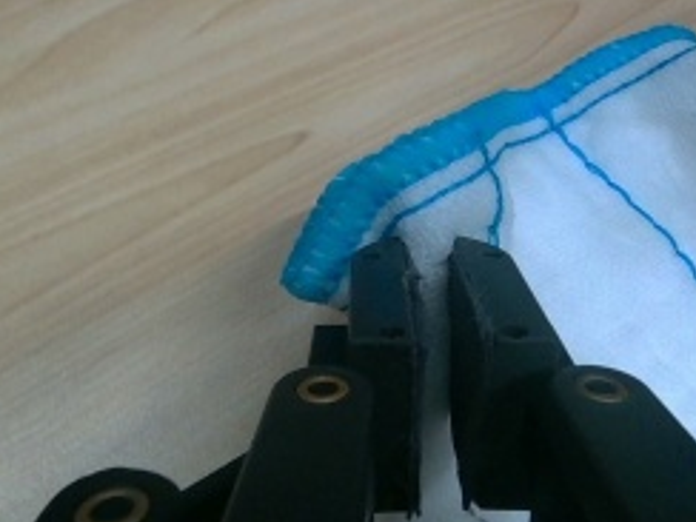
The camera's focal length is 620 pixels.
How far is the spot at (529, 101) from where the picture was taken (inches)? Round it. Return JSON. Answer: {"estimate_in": 5}
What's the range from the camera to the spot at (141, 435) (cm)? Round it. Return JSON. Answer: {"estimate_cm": 13}
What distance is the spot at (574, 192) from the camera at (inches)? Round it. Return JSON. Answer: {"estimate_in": 5}
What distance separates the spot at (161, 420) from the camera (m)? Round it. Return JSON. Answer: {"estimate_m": 0.13}
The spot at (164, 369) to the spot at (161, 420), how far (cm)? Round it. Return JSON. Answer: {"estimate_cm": 1}
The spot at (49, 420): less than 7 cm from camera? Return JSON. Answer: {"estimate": false}
